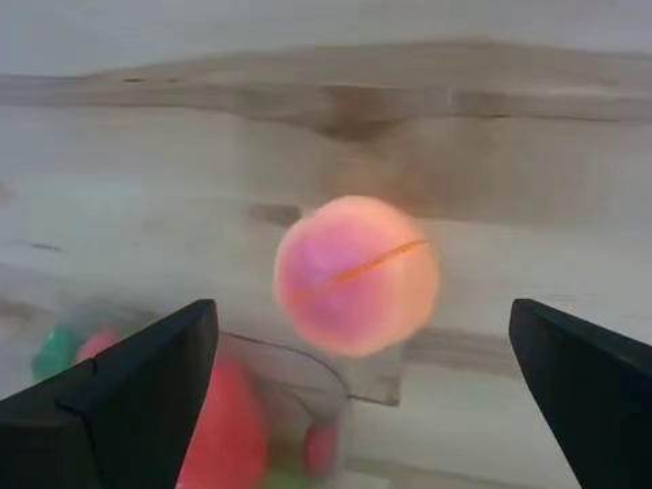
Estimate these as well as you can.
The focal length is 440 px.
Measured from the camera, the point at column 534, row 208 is 14.9 cm away.
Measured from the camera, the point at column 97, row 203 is 19.3 cm away.
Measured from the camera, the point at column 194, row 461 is 16.1 cm away.
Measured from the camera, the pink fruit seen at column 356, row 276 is 12.7 cm away.
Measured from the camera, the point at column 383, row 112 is 15.0 cm away.
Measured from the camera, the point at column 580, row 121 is 13.6 cm away.
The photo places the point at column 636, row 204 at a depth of 14.0 cm.
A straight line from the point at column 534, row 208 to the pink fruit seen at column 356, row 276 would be 6.9 cm long.
